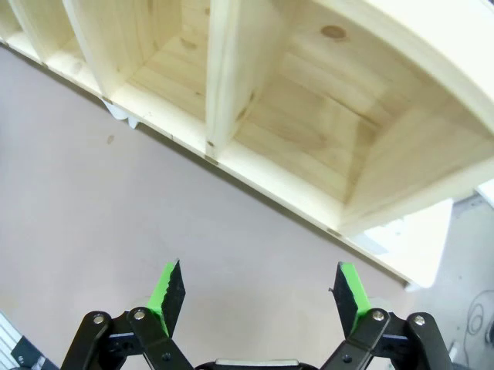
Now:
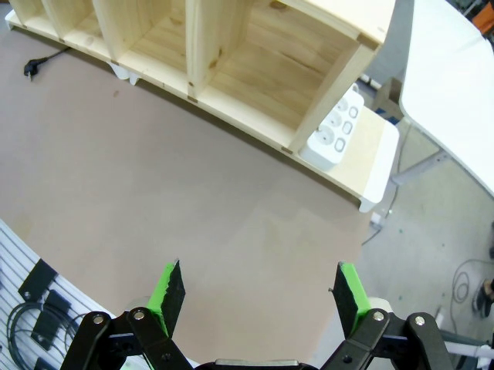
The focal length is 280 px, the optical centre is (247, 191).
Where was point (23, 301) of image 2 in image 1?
[18, 365]
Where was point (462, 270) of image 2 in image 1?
[478, 301]
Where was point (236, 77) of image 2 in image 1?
[270, 128]
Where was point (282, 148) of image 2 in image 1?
[329, 229]
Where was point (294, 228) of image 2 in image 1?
[333, 320]
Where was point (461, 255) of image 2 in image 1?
[477, 287]
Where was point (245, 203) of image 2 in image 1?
[277, 294]
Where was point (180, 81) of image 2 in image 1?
[194, 133]
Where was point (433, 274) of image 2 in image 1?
[449, 308]
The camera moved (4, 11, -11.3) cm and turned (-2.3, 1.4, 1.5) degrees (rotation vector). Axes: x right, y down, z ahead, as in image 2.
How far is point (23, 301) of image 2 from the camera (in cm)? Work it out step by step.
In image 1: (18, 365)
Lens distortion: too large to triangulate
Estimated depth ≈ 48.1 cm
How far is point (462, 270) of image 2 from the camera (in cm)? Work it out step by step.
In image 1: (478, 301)
Lens distortion: too large to triangulate
Estimated depth ≈ 156.6 cm
